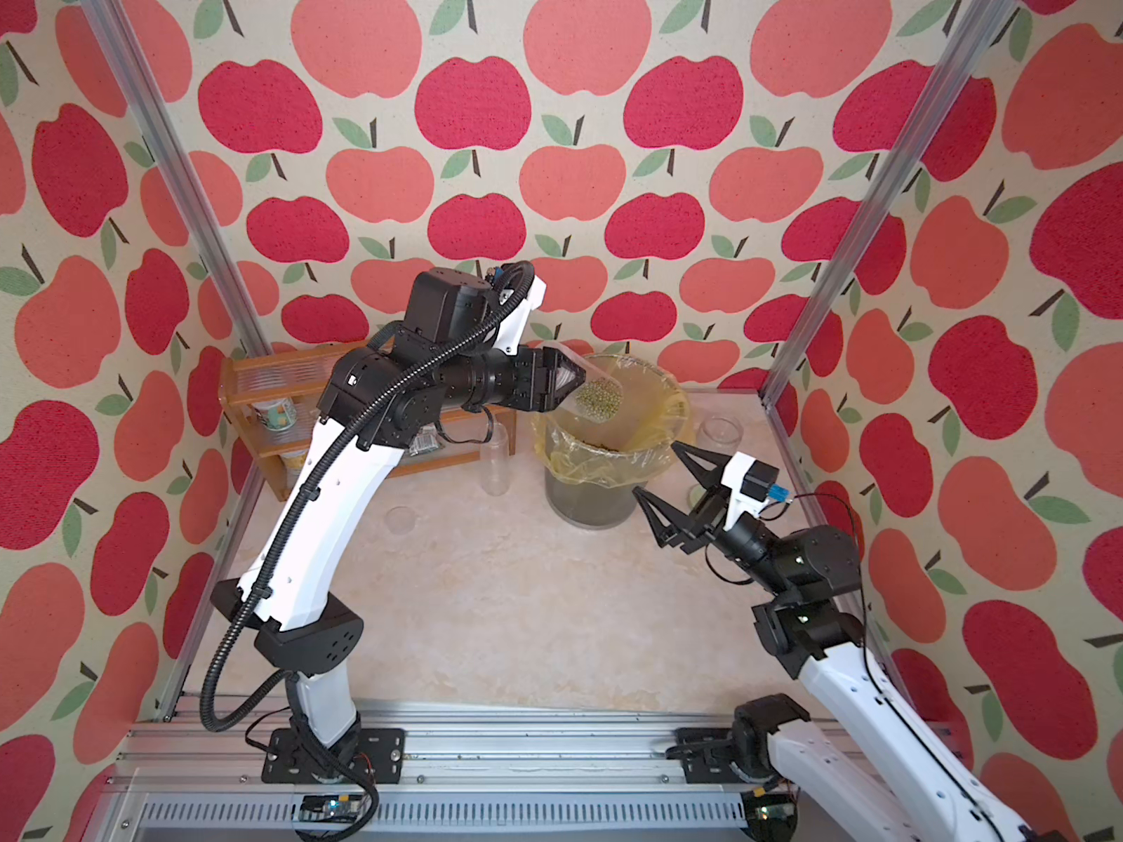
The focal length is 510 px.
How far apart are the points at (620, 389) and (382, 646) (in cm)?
57.6
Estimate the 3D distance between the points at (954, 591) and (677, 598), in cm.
39.1
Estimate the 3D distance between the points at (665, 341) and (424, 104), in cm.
68.2
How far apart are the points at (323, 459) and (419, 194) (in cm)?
68.6
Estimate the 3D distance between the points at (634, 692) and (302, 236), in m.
0.994
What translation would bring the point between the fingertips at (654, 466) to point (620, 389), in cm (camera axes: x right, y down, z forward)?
-4.0, -9.9, 1.1
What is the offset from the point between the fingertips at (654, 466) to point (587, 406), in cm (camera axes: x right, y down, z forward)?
-8.0, -7.7, 2.2
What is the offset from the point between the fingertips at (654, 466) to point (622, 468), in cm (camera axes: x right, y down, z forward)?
-0.5, 0.9, 14.0
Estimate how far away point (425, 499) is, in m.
1.047
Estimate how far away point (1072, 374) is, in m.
0.603
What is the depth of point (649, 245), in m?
1.002
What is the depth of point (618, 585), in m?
0.927
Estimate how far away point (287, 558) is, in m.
0.429
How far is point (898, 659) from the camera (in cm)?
88.1
